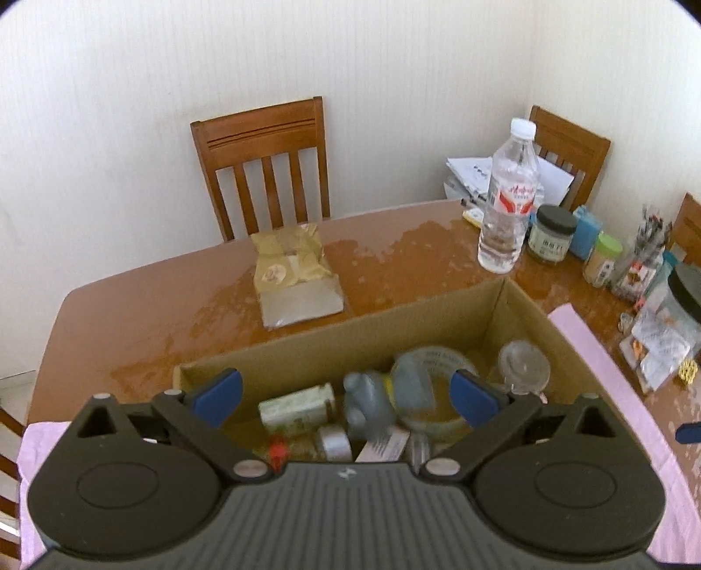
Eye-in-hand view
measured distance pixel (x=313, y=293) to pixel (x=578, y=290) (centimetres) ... 39.8
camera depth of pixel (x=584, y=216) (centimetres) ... 43.3
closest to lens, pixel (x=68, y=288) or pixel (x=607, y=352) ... pixel (x=607, y=352)
